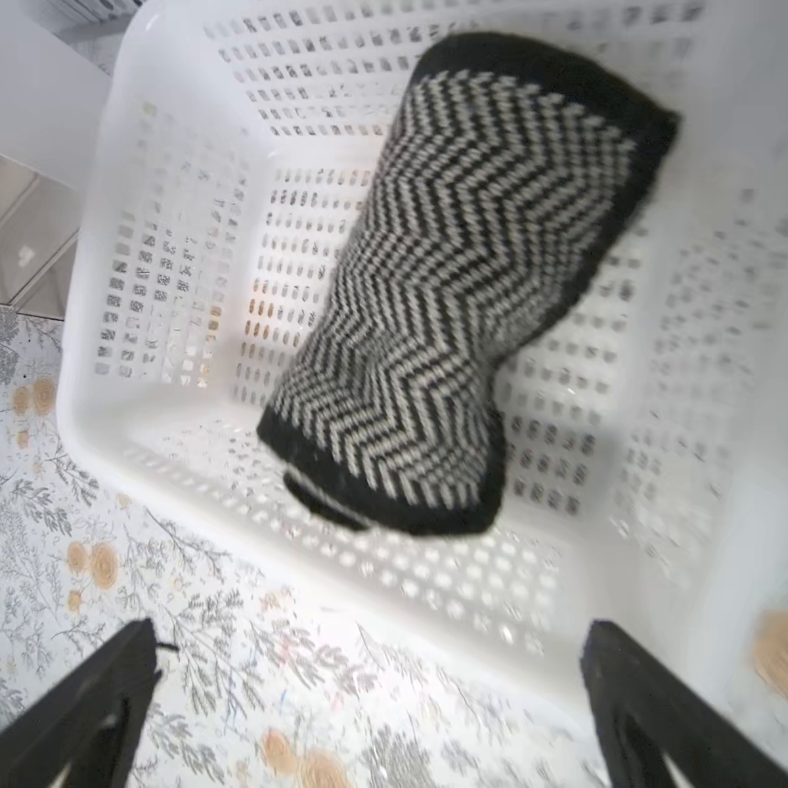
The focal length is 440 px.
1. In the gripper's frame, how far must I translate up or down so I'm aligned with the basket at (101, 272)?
3 centimetres up
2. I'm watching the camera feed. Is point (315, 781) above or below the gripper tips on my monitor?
below
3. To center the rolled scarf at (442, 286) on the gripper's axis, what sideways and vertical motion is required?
3 centimetres right, 4 centimetres up
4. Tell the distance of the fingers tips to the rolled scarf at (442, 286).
about 13 centimetres
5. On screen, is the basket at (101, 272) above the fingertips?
yes
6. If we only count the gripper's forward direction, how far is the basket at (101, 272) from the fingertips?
about 22 centimetres
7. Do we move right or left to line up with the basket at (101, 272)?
left
